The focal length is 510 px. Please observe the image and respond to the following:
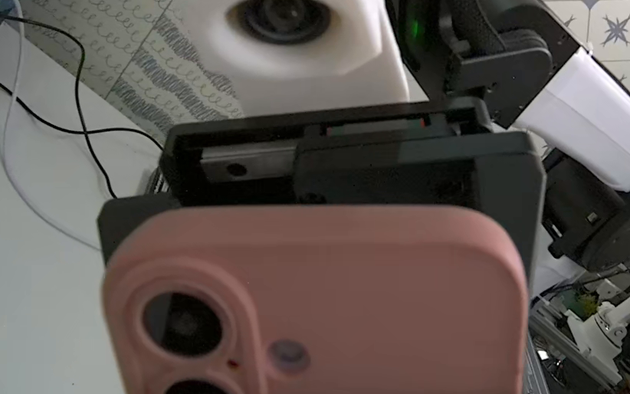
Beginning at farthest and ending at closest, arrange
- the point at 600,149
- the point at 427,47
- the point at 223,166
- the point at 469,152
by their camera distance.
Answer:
1. the point at 600,149
2. the point at 427,47
3. the point at 223,166
4. the point at 469,152

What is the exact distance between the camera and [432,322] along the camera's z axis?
0.290 feet

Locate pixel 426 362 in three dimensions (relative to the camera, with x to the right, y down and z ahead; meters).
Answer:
(0.020, 0.027, 0.091)

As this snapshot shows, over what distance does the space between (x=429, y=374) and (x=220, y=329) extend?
3.7cm

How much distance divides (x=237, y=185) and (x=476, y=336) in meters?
0.096

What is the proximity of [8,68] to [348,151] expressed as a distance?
0.665m

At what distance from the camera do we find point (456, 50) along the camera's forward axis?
218mm

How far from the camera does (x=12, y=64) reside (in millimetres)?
699

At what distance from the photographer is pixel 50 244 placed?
0.562m

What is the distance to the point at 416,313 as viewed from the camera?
0.088m

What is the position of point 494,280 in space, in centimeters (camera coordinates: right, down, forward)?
(3.0, 1.3, 8.4)

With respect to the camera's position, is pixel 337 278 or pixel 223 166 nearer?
pixel 337 278

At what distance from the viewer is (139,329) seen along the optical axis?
0.319 feet

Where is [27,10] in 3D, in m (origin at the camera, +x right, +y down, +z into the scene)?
(-0.380, -0.243, 0.777)

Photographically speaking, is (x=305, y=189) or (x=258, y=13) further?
(x=305, y=189)

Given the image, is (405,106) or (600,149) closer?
(405,106)

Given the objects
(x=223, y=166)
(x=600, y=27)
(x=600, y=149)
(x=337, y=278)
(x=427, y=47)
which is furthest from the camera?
(x=600, y=27)

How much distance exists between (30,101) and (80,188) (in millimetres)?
129

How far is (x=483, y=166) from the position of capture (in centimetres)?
13.5

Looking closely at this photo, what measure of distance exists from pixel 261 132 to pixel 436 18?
0.108 metres

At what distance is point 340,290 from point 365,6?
46mm

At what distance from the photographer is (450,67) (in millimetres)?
223

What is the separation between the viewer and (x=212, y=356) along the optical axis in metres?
0.095
